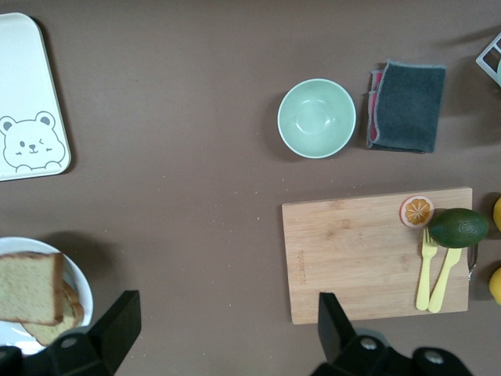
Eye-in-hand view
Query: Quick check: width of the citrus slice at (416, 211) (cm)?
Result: 5.6
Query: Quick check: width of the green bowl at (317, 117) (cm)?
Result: 11.8
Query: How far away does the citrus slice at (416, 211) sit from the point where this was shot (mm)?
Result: 519
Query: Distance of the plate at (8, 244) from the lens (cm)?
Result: 51.9
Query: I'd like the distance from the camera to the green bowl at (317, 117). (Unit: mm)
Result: 500
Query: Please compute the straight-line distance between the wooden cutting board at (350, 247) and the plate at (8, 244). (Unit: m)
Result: 0.598
